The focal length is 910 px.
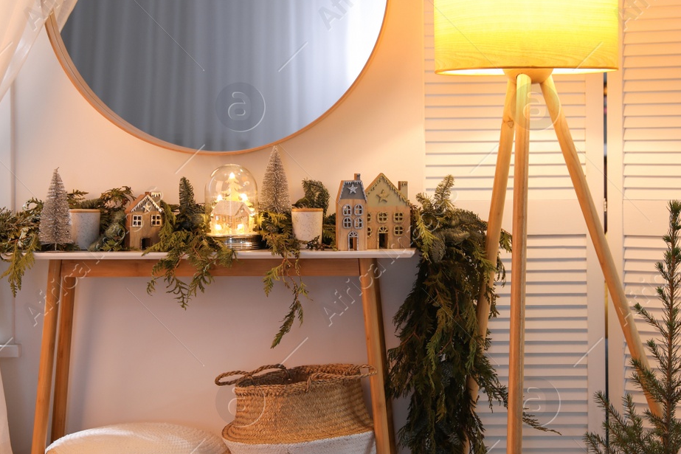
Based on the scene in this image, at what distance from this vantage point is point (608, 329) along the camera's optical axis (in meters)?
2.45

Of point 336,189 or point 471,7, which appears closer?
point 471,7

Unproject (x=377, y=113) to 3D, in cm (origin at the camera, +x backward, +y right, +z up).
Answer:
(-250, 10, 31)

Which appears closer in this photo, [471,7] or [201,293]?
[471,7]

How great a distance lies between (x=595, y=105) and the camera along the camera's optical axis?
2.44 m

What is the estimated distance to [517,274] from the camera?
6.83 ft

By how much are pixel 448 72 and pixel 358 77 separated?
1.11 feet

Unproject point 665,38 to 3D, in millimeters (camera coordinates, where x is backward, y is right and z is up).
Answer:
(-2402, 868, 502)

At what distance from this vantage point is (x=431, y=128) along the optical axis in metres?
2.48

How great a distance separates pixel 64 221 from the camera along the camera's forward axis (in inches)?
91.7

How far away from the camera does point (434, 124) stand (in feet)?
8.12

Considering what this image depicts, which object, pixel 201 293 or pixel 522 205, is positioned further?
pixel 201 293

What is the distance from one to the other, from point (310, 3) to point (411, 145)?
46 cm

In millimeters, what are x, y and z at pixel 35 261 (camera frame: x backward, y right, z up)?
(-2476, -814, -94)

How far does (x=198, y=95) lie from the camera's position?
2487 millimetres

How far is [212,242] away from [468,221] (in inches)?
25.5

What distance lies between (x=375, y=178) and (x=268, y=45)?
0.47 m

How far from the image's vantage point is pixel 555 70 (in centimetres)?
219

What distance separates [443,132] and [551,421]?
84 centimetres

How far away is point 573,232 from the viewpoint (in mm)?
2451

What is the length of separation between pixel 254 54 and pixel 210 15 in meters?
0.16
